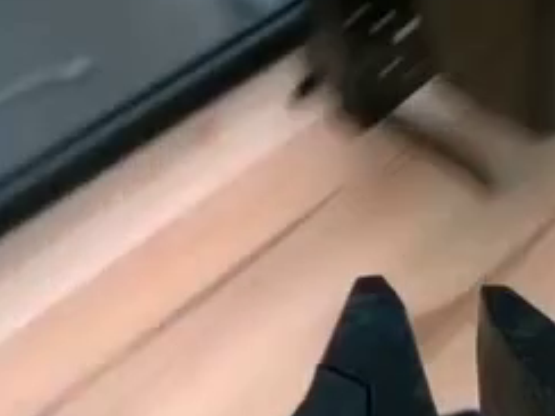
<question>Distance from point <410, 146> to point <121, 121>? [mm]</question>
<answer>Looks like 145mm.</answer>
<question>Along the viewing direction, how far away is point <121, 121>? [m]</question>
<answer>About 0.390m.</answer>
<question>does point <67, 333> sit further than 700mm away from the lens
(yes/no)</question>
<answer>no</answer>
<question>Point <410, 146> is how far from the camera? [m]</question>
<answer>Estimated at 0.359m.</answer>
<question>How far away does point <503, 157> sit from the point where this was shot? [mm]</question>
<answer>The camera is 342mm from point <503, 157>.</answer>
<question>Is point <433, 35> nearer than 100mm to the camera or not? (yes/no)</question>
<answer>no</answer>
